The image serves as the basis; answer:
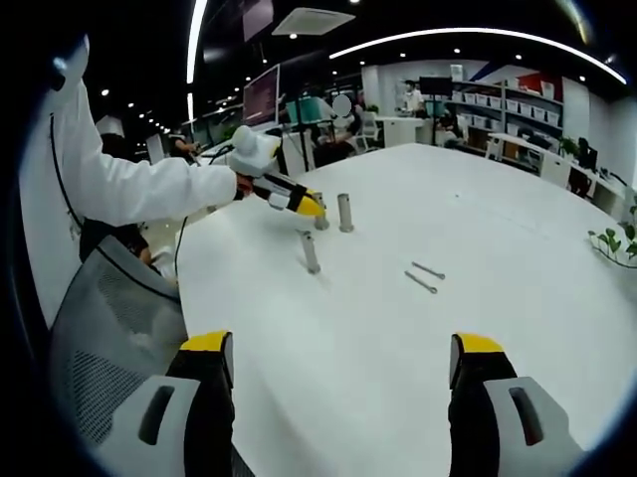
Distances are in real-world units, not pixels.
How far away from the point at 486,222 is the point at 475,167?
450 millimetres

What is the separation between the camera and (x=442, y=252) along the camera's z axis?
0.287 meters

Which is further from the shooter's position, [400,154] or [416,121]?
[416,121]

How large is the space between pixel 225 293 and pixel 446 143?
14.669 ft

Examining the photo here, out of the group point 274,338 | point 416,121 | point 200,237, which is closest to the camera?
point 274,338

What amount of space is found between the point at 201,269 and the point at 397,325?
1.087ft

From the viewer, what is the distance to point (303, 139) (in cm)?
183.4

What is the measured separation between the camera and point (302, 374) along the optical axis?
0.573 ft

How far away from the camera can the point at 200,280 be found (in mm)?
306

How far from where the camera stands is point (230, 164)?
0.296 metres

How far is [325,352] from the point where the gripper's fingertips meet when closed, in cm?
8.3

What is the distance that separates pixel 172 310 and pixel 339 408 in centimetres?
29.3

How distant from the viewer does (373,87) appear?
4.496 m

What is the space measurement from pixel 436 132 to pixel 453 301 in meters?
4.142

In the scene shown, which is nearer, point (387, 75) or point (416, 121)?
point (416, 121)

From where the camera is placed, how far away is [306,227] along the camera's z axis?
15.66 inches

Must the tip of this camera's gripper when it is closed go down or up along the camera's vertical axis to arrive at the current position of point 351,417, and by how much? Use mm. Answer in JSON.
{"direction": "down", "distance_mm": 86}

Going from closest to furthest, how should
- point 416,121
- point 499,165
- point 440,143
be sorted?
point 499,165, point 416,121, point 440,143

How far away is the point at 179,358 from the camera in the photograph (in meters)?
0.093

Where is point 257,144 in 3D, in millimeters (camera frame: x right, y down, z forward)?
(-112, -152, 284)

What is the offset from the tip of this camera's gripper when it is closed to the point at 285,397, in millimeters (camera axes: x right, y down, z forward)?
(-46, 80, 30)

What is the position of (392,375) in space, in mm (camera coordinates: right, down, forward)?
(57, 121, 162)

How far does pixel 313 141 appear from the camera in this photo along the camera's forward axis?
2250 millimetres

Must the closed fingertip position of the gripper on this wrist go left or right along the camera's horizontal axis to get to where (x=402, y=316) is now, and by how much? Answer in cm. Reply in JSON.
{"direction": "right", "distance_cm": 7.5}

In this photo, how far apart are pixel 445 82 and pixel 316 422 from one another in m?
4.225

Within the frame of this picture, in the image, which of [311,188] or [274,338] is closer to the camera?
[274,338]

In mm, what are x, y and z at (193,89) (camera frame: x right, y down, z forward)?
(-3251, -3658, 3195)
